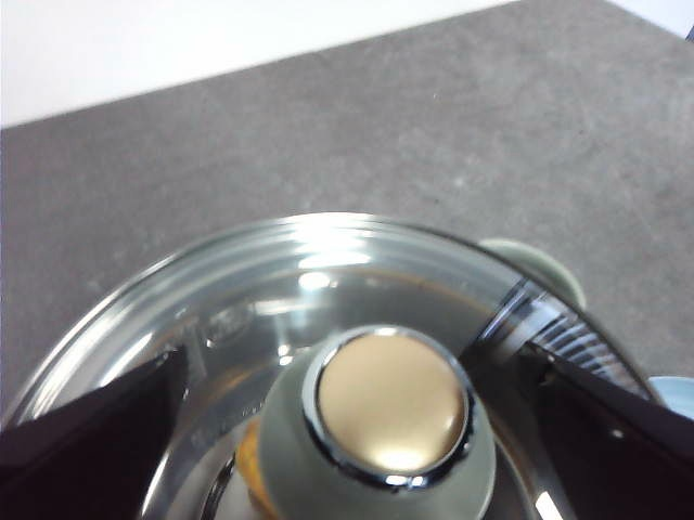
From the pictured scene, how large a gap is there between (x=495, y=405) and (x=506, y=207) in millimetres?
259

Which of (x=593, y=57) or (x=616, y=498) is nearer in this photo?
(x=616, y=498)

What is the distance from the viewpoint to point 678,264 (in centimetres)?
44.4

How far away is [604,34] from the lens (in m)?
0.751

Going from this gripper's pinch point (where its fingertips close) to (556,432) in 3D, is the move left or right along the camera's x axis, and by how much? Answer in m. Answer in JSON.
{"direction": "right", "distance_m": 0.046}

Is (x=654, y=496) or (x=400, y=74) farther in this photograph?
(x=400, y=74)

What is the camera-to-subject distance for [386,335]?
0.148 metres

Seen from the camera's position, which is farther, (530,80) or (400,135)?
(530,80)

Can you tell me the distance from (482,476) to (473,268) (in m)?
0.119

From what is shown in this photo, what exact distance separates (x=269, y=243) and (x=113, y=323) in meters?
0.075

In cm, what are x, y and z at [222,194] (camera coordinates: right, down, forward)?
(-12.0, -6.0, 44.6)

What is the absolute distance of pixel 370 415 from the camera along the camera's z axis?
0.130 meters

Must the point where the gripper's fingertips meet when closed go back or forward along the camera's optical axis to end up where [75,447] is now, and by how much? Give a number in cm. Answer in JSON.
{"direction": "back", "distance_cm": 4.7}

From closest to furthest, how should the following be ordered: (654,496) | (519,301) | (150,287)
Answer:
(654,496) → (150,287) → (519,301)

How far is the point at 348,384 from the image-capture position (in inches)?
5.35

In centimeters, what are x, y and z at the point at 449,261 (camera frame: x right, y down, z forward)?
(4.7, 0.1, 24.5)

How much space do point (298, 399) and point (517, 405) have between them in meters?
0.147

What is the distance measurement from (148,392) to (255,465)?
0.206ft

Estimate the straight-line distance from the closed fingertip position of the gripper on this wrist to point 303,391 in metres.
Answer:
0.017

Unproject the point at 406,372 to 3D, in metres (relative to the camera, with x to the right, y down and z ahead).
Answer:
(0.015, 0.032, 0.140)

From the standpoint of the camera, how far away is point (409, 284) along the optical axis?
0.248 meters

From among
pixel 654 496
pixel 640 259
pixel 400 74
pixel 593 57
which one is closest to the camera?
pixel 654 496

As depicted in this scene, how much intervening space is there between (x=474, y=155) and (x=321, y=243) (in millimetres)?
331

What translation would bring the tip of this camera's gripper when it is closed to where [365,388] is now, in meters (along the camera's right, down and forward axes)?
(0.003, 0.008, 0.003)

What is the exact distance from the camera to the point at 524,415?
0.815 ft

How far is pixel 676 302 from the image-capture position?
415 millimetres

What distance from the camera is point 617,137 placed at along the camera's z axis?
0.570m
